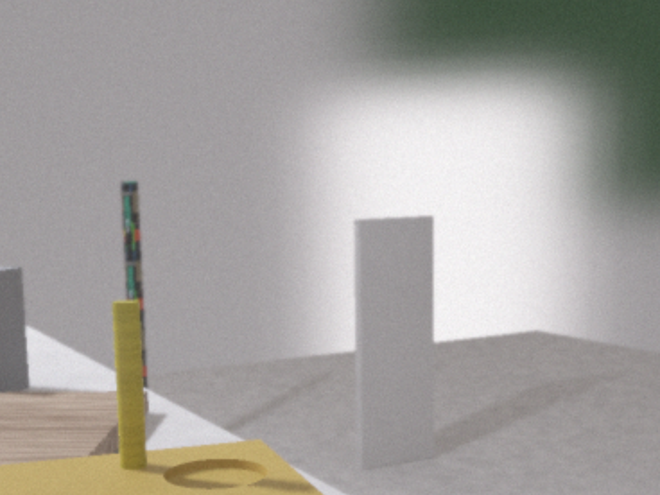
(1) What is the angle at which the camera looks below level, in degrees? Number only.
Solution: 4
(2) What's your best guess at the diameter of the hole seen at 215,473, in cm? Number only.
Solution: 3
